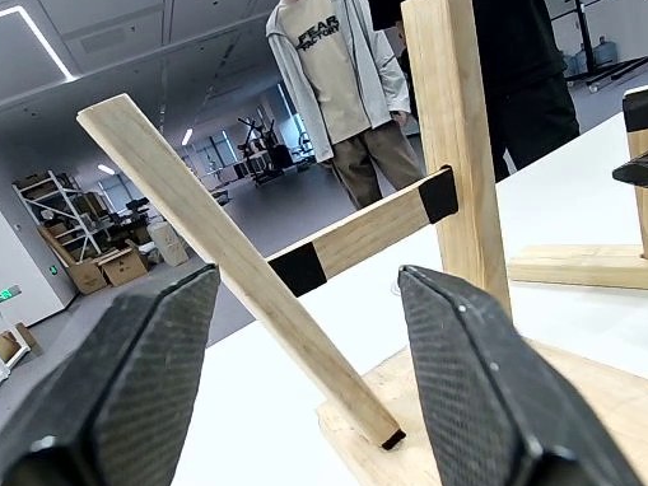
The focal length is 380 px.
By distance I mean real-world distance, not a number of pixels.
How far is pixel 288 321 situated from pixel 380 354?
0.18 metres

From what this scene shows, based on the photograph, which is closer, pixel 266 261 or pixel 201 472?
pixel 266 261

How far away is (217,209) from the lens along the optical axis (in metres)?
0.16

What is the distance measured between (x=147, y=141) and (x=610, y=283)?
1.113 ft

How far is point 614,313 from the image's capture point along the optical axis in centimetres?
28.1

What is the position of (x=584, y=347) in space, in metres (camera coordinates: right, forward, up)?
(0.175, 0.261, -0.071)

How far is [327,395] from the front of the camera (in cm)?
19.7

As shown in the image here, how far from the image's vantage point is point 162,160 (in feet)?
0.51

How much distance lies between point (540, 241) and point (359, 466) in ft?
1.04

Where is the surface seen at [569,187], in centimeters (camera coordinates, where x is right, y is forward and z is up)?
(32.1, 51.6, 7.2)

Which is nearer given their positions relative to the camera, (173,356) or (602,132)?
(173,356)

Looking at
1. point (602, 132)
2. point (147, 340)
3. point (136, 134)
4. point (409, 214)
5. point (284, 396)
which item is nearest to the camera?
point (147, 340)

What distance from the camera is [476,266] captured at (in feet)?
0.78

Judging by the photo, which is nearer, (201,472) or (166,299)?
(166,299)

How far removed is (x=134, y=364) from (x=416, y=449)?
0.623 feet

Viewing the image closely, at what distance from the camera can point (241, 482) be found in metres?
0.26

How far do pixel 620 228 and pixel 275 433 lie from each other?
372 mm

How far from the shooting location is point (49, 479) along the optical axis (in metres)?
0.05

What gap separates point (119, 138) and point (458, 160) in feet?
0.57

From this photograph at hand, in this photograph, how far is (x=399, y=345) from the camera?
13.36 inches

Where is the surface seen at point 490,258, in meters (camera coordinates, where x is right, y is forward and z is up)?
(0.101, 0.235, -0.010)

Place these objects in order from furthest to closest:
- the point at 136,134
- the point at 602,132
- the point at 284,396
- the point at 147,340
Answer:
the point at 602,132
the point at 284,396
the point at 136,134
the point at 147,340

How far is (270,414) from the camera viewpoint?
0.32 m
